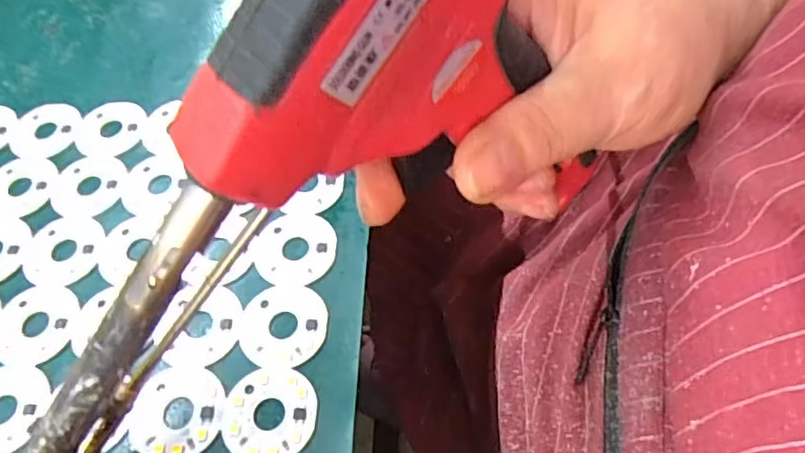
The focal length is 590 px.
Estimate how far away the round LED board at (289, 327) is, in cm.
20.6
